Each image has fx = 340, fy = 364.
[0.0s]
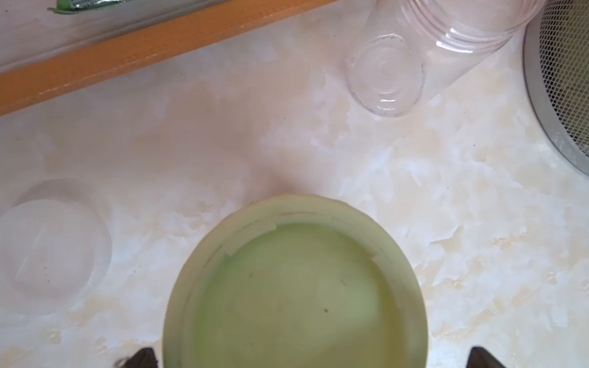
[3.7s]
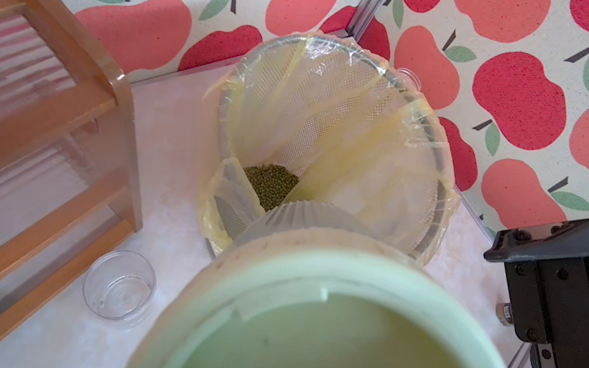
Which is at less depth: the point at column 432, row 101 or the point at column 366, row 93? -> Should be the point at column 366, row 93.
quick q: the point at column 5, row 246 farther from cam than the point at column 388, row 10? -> No.
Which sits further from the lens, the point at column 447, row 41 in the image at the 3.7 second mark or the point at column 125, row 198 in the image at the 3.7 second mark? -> The point at column 447, row 41 in the image at the 3.7 second mark is further.
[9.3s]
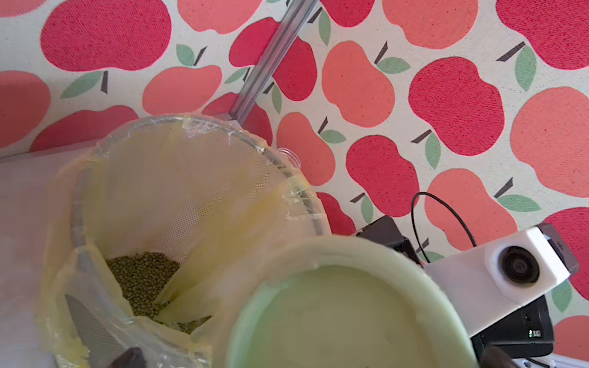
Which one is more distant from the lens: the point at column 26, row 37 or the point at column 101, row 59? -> The point at column 101, row 59 is more distant.
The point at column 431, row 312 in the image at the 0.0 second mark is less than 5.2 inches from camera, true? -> No.
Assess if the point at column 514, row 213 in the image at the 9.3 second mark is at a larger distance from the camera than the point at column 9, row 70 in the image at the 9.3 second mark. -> Yes.
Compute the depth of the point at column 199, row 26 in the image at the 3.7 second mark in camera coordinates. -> Its depth is about 22.3 inches.
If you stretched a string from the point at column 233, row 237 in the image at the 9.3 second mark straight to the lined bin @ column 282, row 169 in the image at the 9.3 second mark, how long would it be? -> It's about 4.0 inches.
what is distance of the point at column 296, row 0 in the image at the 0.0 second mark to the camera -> It's about 8.9 inches away.
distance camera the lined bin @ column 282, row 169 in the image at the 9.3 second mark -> Roughly 15.5 inches from the viewpoint.
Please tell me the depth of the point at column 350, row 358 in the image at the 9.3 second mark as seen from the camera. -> Estimated at 3.9 inches.
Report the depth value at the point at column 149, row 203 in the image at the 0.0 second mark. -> 9.2 inches.
